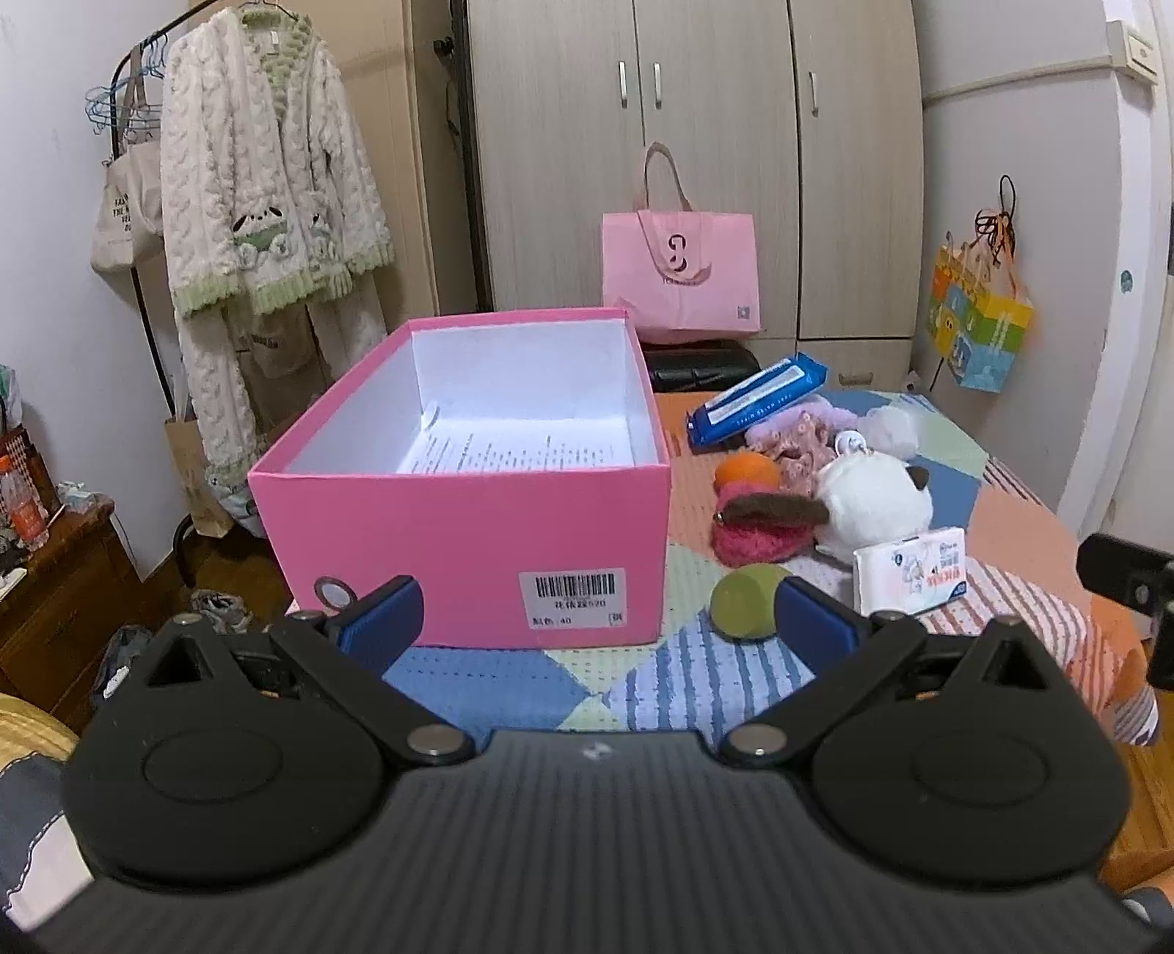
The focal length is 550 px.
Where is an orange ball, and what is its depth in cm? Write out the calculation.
Position in the image: (748, 465)
Edges: (715, 470), (778, 470)
Size in pixels = 778 − 715 = 63 px
Physical size ≈ 4.6 cm
Depth = focal length × physical size ÷ size in pixels = 550 × 4.6 ÷ 63 = 40.2 cm
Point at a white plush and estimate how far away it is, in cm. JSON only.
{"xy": [890, 428], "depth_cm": 37.5}
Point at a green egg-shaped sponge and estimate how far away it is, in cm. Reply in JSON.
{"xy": [739, 604], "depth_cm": 26.8}
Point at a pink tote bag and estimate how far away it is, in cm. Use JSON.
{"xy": [682, 273], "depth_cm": 105.3}
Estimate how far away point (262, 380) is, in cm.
134.0
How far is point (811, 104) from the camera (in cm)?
97.7
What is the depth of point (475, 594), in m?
0.26
